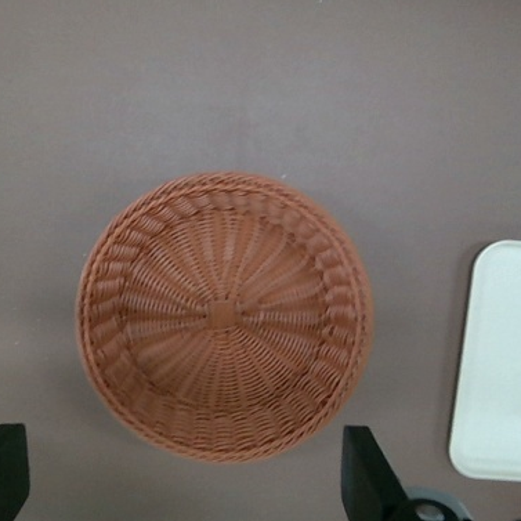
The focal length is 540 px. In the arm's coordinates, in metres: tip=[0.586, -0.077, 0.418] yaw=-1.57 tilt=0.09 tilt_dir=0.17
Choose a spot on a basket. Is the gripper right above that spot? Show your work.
Basket: pixel (223, 317)
Where the gripper would land: (221, 281)
Offset right in the image: about 0.001 m
Offset up in the image: about -0.039 m
Image right, in the arm's axes = (cos(yaw), sin(yaw)) = (cos(-1.57), sin(-1.57)) = (0.001, -1.000)
Image up, in the arm's axes = (-sin(yaw), cos(yaw)) = (1.000, 0.001)
Move = offset right * image right + offset up * image up = 0.001 * (0.001, -1.000) + (-0.039) * (1.000, 0.001) = (-0.039, -0.001) m
Goal = tip + move = (0.586, -0.077) + (-0.039, -0.001) = (0.547, -0.078) m
Distance to move = sqrt((-0.039)^2 + (-0.001)^2) = 0.039 m
Lined up (within 0.02 m)? 0.039 >= 0.02, so no
